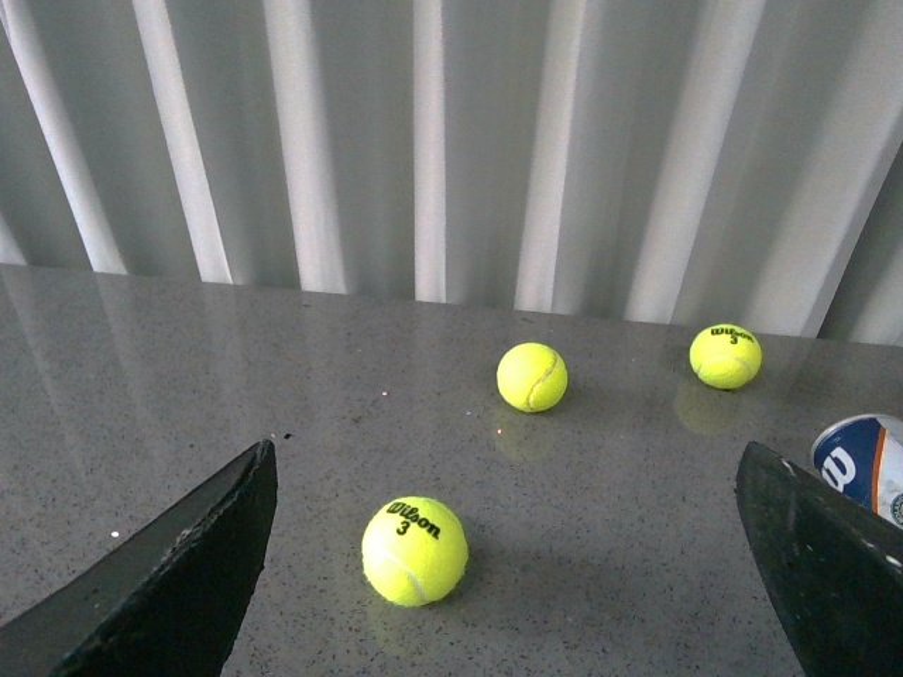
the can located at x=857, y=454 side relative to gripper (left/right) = Right.
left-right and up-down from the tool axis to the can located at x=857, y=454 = Right: 253 mm and down: 170 mm.
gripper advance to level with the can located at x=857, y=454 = 199 mm.
